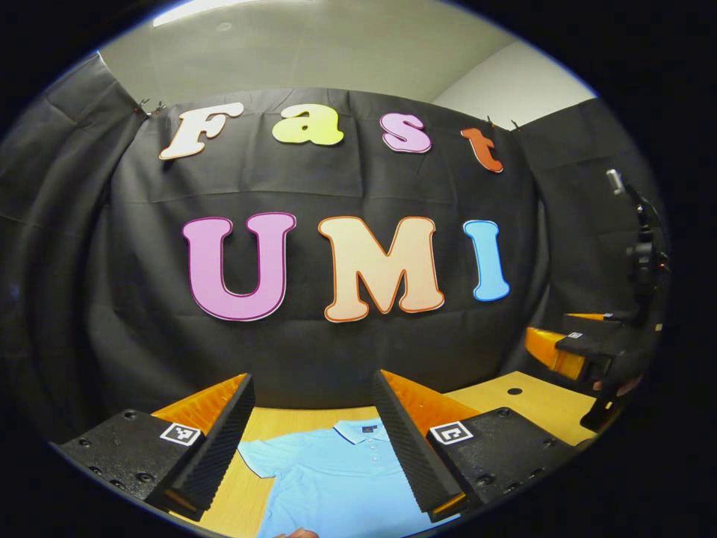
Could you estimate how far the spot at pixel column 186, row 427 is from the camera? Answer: Roughly 5.1 cm from the viewpoint.
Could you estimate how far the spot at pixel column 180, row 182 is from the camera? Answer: Roughly 50.4 cm from the viewpoint.
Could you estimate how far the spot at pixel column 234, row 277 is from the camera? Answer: Roughly 52.0 cm from the viewpoint.
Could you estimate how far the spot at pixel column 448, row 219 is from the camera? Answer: Roughly 64.5 cm from the viewpoint.
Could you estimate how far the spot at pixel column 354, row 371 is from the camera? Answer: Roughly 56.3 cm from the viewpoint.
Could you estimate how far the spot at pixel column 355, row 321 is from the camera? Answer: Roughly 56.5 cm from the viewpoint.
